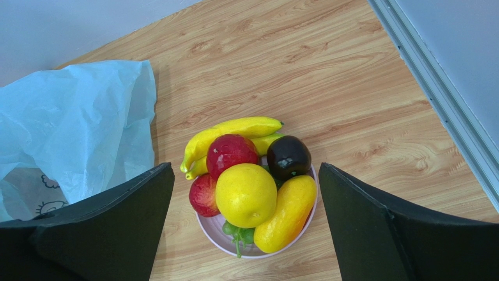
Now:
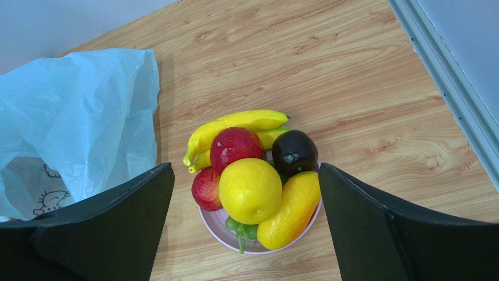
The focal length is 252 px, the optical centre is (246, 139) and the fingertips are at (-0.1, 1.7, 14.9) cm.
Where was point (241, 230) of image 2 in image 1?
[238, 235]
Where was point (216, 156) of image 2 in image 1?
[213, 162]
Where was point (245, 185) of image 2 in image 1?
[241, 189]
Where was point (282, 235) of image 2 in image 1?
[278, 238]
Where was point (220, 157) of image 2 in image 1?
[216, 163]
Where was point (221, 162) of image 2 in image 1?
[217, 168]
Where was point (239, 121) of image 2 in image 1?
[235, 128]
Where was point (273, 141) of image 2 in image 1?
[268, 146]
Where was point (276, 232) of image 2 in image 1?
[272, 235]
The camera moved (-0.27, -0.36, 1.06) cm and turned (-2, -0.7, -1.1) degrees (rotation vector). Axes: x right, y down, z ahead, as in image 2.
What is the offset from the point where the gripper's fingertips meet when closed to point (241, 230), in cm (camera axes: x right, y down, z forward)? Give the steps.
Same point in image 1: (238, 235)
Lens distortion: small
Without the rotation = (238, 235) rotated by (2, 0.7, 1.1) degrees = (239, 225)
Shift in y = 225 − 230 = -5 px, too small to triangulate
Depth ≈ 35.4 cm
Right of the camera = (x − centre x) × depth ÷ focal length = (241 − 246) × 35.4 ÷ 252 = -0.7 cm
Down from the camera = (y − centre y) × depth ÷ focal length = (230 − 139) × 35.4 ÷ 252 = 12.8 cm
From the fingertips = (right, down, depth) − fingertips = (-0.7, 12.8, 35.4) − (-0.1, 1.7, 14.9) = (-0.6, 11.1, 20.5) cm
Would closing now pinch that exact spot? no
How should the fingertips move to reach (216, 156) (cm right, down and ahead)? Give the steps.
Same point in image 1: (213, 162)
Lens distortion: small
Without the rotation = (213, 162) rotated by (2, 0.7, 1.1) degrees = (216, 153)
Shift in y = 153 − 156 = -3 px, too small to triangulate
Depth ≈ 33.5 cm
Right of the camera = (x − centre x) × depth ÷ focal length = (216 − 246) × 33.5 ÷ 252 = -4.0 cm
Down from the camera = (y − centre y) × depth ÷ focal length = (156 − 139) × 33.5 ÷ 252 = 2.3 cm
From the fingertips = (right, down, depth) − fingertips = (-4.0, 2.3, 33.5) − (-0.1, 1.7, 14.9) = (-3.9, 0.6, 18.6) cm
Would closing now pinch that exact spot? no
